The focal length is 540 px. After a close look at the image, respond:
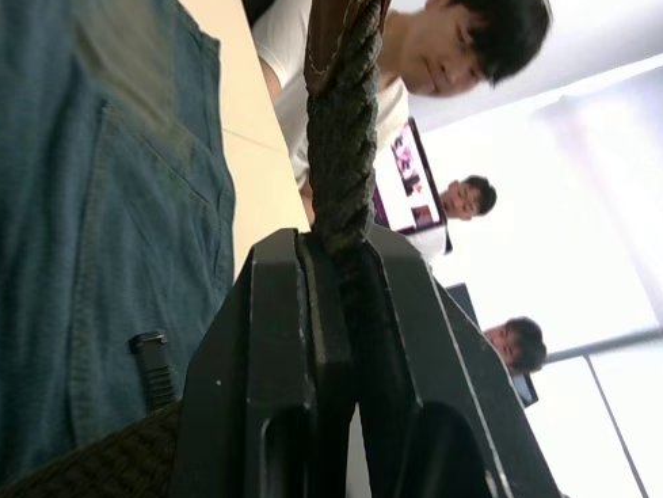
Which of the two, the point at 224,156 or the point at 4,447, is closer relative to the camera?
the point at 4,447

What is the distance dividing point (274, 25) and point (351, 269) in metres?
0.831

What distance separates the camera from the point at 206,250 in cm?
37.4

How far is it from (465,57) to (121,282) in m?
0.741

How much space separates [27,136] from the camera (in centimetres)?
22.9

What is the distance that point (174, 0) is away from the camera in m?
0.457

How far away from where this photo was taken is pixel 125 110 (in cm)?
31.4

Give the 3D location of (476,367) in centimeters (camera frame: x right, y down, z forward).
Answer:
(1.7, 1.4, 6.4)

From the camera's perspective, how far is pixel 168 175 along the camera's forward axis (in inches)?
13.60

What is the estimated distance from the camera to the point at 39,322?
0.207m

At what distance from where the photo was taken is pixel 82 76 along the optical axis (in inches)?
11.07

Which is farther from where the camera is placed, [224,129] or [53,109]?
[224,129]

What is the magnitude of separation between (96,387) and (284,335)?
7.69 inches

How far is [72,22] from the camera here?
0.940ft

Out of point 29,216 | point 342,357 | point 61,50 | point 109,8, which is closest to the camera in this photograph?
point 342,357

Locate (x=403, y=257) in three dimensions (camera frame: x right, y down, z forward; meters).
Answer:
(0.010, 0.001, 0.076)

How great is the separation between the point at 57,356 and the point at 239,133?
353 millimetres

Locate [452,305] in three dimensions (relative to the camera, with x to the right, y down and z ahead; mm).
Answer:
(15, 7, 70)

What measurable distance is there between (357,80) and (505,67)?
86.1 cm

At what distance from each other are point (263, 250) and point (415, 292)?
24 millimetres

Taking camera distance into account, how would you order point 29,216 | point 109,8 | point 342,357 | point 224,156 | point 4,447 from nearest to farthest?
point 342,357 → point 4,447 → point 29,216 → point 109,8 → point 224,156

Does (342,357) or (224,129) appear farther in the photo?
(224,129)

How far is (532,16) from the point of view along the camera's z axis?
81.4cm
